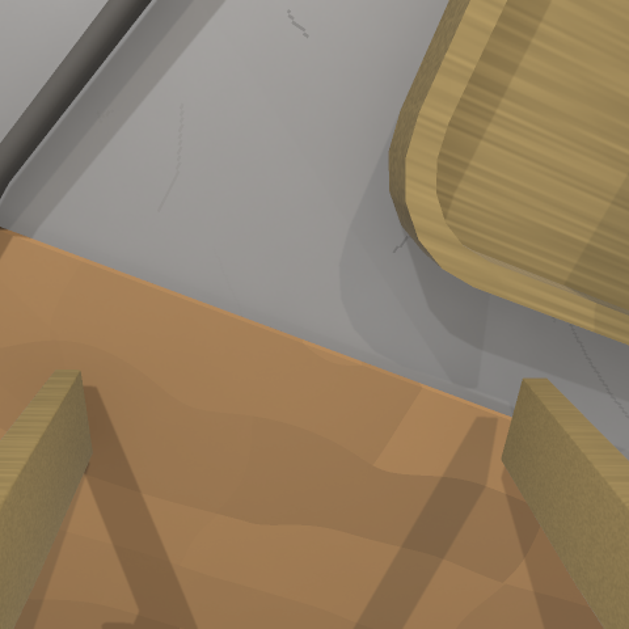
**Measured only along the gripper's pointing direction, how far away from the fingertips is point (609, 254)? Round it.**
0.01 m

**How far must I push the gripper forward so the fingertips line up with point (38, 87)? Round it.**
0.01 m

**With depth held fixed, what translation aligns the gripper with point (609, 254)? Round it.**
0.07 m to the right, 0.04 m up

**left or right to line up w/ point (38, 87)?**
left

